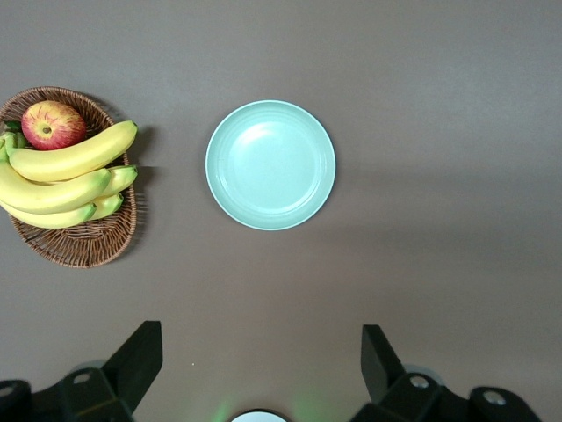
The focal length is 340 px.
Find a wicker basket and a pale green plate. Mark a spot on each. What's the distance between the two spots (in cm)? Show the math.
Wicker basket: pixel (82, 248), depth: about 56.4 cm
Pale green plate: pixel (271, 165), depth: about 54.1 cm
Difference across the image: about 34.5 cm
Depth difference = 56.4 - 54.1 = 2.3 cm
Straight-line distance = sqrt(difference across the image^2 + depth difference^2) = sqrt(34.5^2 + 2.3^2) = 34.6 cm
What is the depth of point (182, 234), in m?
0.573
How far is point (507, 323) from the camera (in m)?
0.610
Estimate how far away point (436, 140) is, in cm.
53.3
